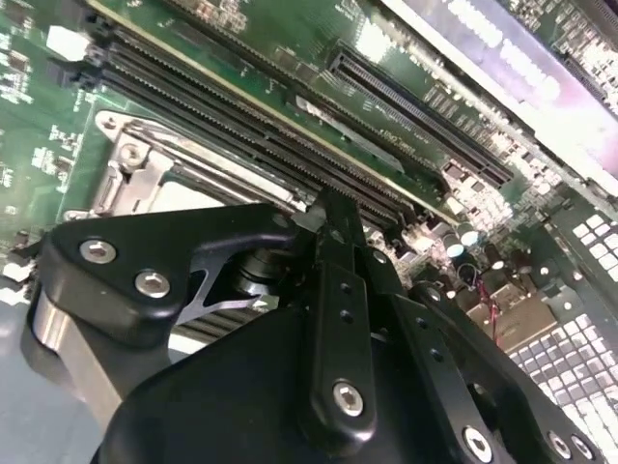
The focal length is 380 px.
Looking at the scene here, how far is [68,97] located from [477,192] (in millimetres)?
174

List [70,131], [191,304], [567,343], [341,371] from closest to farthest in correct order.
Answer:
1. [341,371]
2. [191,304]
3. [70,131]
4. [567,343]

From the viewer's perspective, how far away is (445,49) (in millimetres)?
66

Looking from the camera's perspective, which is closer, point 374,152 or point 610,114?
point 610,114

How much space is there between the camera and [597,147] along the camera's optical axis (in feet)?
0.260

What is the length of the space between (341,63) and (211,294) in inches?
3.37

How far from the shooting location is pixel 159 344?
7.1 centimetres

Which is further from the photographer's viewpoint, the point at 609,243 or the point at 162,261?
the point at 609,243

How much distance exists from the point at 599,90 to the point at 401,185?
0.262 ft

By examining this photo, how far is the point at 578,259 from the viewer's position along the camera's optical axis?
0.552 feet

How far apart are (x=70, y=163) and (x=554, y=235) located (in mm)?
222

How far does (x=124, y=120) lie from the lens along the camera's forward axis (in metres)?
0.147

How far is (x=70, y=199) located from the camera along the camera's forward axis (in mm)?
171

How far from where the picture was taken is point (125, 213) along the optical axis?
168mm

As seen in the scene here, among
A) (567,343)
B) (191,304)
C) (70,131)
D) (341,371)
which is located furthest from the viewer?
(567,343)

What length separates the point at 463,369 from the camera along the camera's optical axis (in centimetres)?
9.8

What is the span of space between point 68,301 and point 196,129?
9.6 centimetres

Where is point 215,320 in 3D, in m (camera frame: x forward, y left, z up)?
(0.229, 0.055, -0.054)

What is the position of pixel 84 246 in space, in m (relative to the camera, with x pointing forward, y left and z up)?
(0.070, 0.041, -0.003)

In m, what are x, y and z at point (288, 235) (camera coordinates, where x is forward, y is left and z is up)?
(0.109, 0.006, -0.002)

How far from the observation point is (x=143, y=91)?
138mm

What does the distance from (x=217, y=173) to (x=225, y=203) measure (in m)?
0.014

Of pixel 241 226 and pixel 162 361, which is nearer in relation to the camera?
pixel 162 361
